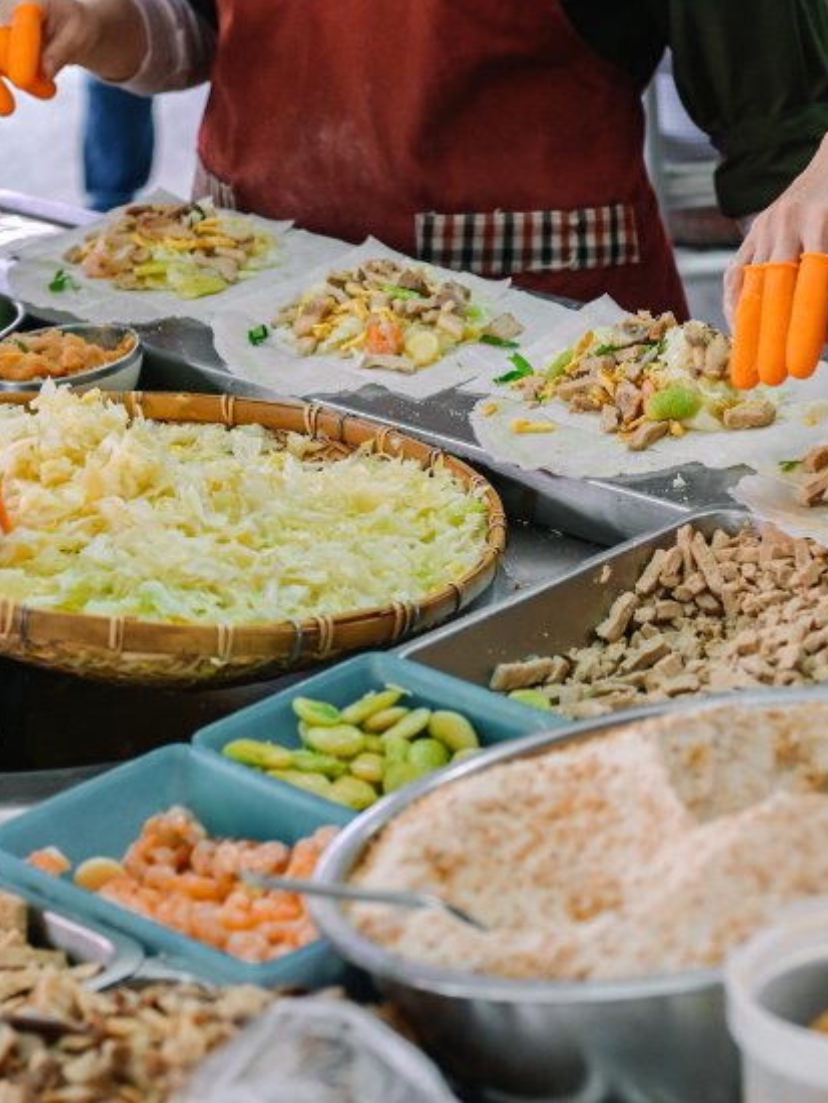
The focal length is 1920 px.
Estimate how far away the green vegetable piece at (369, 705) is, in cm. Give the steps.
Edge pixels: (342, 721), (401, 689)
Actual size across the line of sight ≈ 7.2 cm
Size in pixels = √((401 − 342)² + (721 − 689)²) = 67 px
Depth = focal length × actual size / size in pixels = 1920 × 7.2 / 67 = 206.3 cm
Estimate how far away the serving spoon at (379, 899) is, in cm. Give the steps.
Edge pixels: (242, 875), (476, 919)
Actual size across the line of sight ≈ 18.4 cm
Size in pixels = √((476 − 242)² + (919 − 875)²) = 238 px
Depth = focal length × actual size / size in pixels = 1920 × 18.4 / 238 = 148.4 cm
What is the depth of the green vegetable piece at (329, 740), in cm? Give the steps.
Edge pixels: (305, 744), (363, 738)
Actual size across the line of sight ≈ 6.0 cm
Size in pixels = √((363 − 305)² + (744 − 738)²) = 58 px
Depth = focal length × actual size / size in pixels = 1920 × 6.0 / 58 = 198.6 cm
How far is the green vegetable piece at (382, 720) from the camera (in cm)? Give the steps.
Edge pixels: (366, 732), (403, 706)
Actual size across the line of sight ≈ 4.8 cm
Size in pixels = √((403 − 366)² + (732 − 706)²) = 45 px
Depth = focal length × actual size / size in pixels = 1920 × 4.8 / 45 = 204.8 cm
